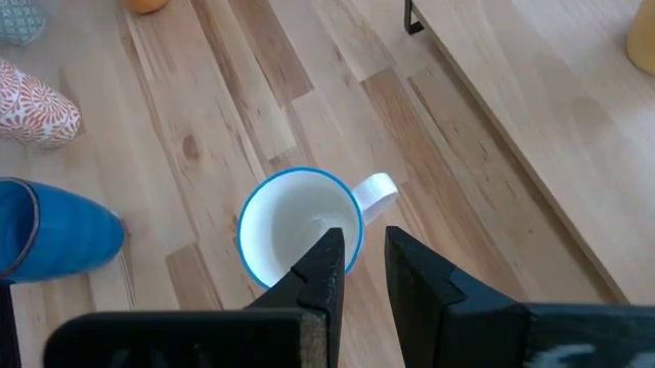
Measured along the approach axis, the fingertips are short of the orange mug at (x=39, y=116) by 0.261m.
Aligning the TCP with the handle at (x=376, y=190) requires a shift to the right.
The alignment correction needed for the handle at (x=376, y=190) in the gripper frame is 0.018m right and 0.027m down.
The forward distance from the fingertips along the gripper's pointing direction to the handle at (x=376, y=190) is 0.114m.
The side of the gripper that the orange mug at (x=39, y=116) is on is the left.
